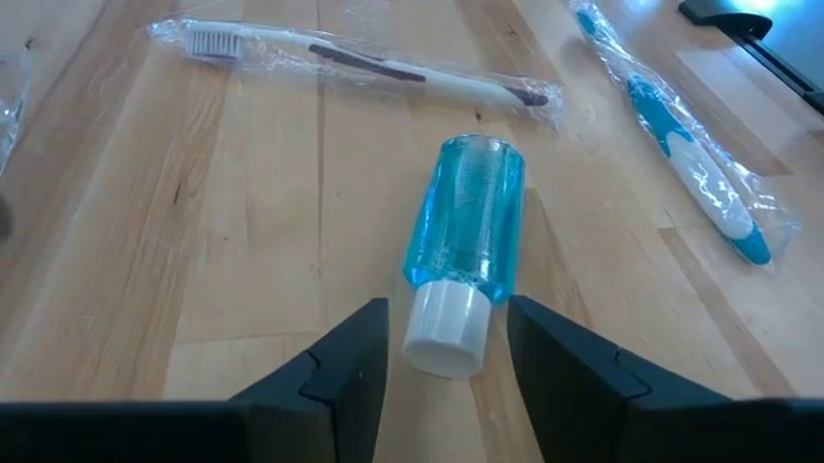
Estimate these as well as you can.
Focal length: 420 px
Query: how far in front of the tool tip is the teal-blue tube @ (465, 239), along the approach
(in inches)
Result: approx. 1.0 in
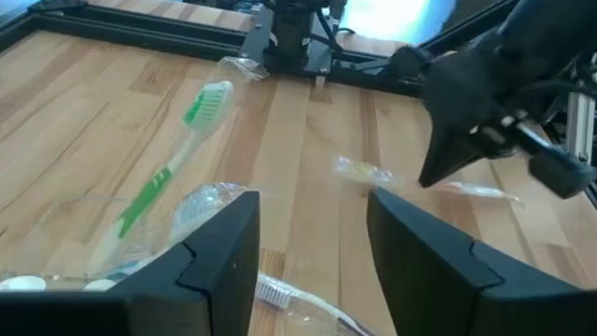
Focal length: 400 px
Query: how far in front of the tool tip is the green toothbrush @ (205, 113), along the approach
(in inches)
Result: approx. 3.7 in
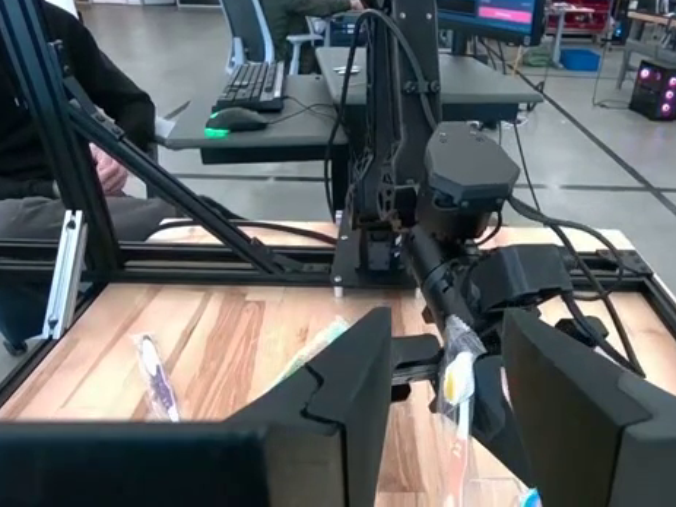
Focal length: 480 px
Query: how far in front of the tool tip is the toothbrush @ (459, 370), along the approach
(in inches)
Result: approx. 5.5 in
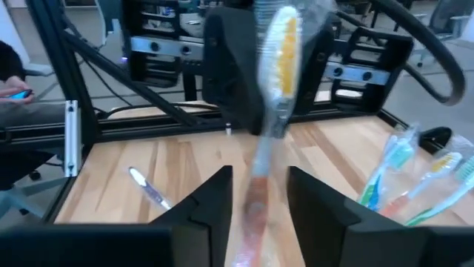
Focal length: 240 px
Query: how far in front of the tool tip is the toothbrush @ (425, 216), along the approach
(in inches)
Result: approx. 4.1 in
